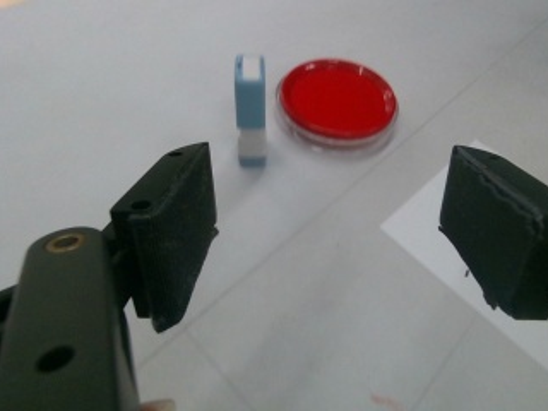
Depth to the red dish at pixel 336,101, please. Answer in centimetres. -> Its depth is about 23.5 centimetres.
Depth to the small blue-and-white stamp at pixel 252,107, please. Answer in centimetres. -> Its depth is about 18.6 centimetres.
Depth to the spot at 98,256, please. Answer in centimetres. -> Its depth is about 7.1 centimetres.
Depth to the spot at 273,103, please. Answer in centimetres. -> Its depth is about 25.1 centimetres.
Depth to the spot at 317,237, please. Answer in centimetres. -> Its depth is about 19.3 centimetres.
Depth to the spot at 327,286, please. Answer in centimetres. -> Its depth is about 17.8 centimetres.
